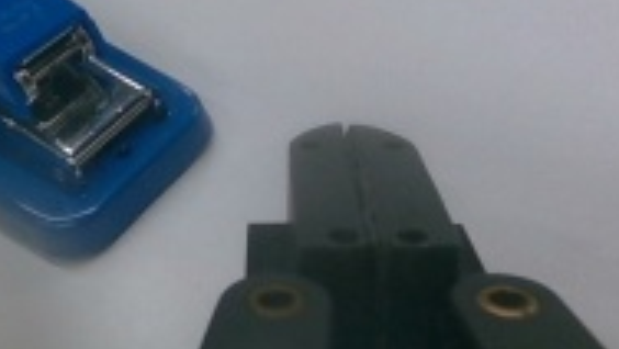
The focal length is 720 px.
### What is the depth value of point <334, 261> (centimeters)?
7.6 cm

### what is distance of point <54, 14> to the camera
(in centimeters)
14.3 cm

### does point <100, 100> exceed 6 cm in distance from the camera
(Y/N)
Y

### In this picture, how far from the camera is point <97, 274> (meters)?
0.147 m

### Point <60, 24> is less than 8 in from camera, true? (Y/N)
Y

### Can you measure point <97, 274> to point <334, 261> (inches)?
3.4 in

